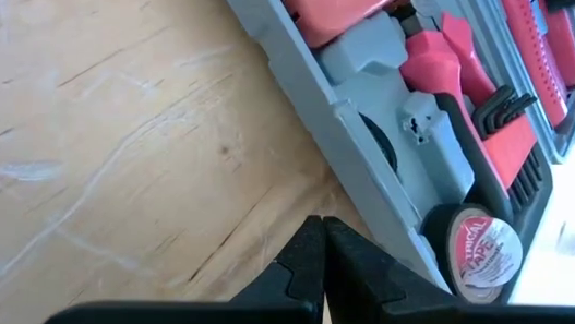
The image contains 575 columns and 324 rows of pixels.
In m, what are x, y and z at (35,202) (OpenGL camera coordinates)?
(-0.062, -0.010, -0.084)

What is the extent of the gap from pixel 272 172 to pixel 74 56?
0.225ft

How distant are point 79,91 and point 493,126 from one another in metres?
0.17

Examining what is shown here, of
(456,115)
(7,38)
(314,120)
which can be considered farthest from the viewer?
(456,115)

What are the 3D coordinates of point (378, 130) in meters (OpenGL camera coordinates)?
(0.035, 0.012, -0.137)

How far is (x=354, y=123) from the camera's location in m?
0.12

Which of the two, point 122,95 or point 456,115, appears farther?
point 456,115

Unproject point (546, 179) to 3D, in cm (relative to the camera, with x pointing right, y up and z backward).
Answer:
(14.3, -1.0, -19.6)

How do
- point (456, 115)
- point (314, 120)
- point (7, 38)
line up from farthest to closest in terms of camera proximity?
point (456, 115)
point (314, 120)
point (7, 38)

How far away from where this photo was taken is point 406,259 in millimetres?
132

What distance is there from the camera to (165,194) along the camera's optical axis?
4.04 inches

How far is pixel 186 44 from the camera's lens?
0.373 ft

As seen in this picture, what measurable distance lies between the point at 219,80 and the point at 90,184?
52 mm

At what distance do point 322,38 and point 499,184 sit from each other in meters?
0.11

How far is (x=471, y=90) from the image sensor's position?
0.592ft

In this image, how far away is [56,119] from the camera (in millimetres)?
89

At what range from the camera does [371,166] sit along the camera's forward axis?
121 millimetres

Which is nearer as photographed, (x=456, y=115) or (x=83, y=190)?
(x=83, y=190)

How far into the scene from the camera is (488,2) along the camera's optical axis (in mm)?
197

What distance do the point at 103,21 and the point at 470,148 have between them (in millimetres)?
150

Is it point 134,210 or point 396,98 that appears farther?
point 396,98

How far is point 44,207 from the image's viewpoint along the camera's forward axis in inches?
3.34

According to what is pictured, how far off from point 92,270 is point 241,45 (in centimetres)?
8.6
